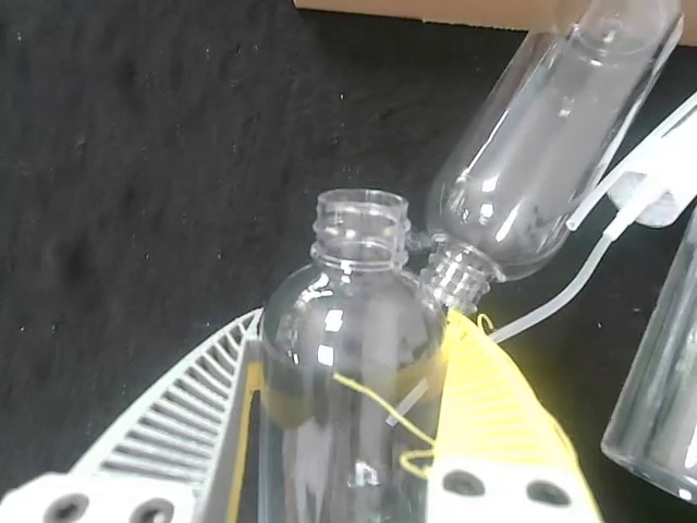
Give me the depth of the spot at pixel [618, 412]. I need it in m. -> 0.15 meters
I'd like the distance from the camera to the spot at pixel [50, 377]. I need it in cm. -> 17 centimeters
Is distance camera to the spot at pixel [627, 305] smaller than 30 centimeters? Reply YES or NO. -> YES
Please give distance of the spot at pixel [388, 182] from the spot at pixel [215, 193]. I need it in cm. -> 6 centimeters
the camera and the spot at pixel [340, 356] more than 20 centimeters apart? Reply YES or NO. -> NO
